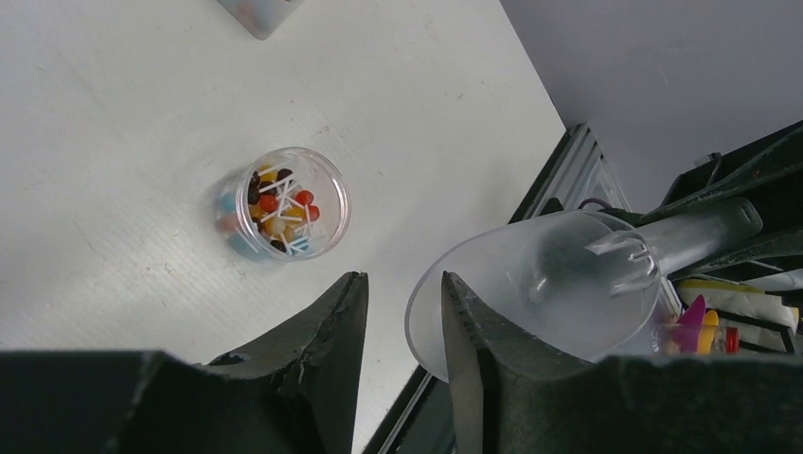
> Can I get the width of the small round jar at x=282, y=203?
about 10.0 cm
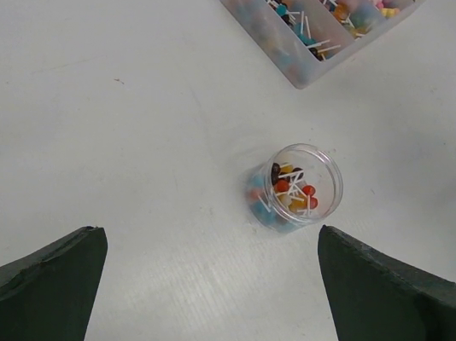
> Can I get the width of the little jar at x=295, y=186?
about 10.0 cm
